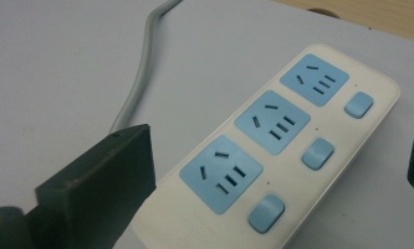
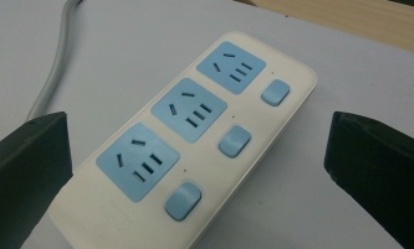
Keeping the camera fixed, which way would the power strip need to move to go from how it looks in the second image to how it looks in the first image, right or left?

right

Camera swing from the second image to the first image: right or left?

left

